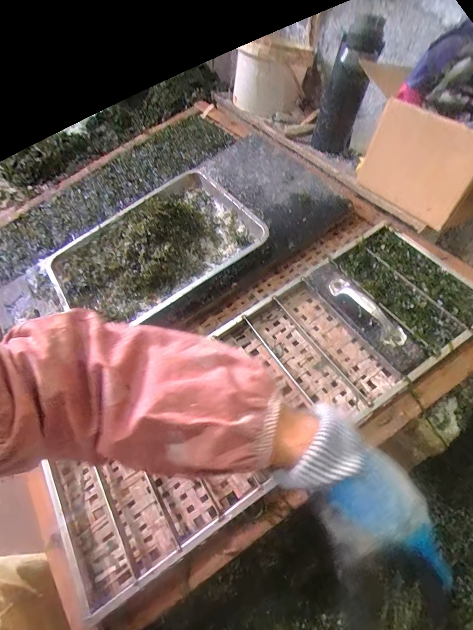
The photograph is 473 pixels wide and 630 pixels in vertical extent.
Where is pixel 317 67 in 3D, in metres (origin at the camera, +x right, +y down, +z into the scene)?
(0.216, -0.656, 0.885)

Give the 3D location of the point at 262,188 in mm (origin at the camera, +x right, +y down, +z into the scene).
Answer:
(55, -272, 715)

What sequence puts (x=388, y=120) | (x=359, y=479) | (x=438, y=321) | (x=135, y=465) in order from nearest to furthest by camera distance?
(x=359, y=479), (x=135, y=465), (x=438, y=321), (x=388, y=120)

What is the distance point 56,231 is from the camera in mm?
808

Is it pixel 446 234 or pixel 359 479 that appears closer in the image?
pixel 359 479

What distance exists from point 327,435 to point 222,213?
0.54 metres

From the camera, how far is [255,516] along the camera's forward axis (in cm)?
43.3

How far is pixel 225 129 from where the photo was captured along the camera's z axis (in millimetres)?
859

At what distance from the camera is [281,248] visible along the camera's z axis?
24.92 inches

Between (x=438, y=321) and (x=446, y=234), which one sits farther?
(x=446, y=234)

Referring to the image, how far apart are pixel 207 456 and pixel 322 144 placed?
30.51 inches

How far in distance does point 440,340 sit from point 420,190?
0.27 metres

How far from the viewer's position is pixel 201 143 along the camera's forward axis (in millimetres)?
832

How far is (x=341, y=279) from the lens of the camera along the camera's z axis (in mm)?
558

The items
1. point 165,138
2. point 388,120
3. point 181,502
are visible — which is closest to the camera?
point 181,502

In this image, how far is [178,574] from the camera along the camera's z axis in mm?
421

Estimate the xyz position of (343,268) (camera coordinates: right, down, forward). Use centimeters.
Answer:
(18.8, -8.2, 58.2)

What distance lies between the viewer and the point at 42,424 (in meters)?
0.23

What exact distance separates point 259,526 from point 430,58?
770 millimetres

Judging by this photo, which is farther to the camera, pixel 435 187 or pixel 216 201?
pixel 216 201

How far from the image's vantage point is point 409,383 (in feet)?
1.59

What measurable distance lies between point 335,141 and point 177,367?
2.419ft

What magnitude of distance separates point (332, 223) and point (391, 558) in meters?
0.55
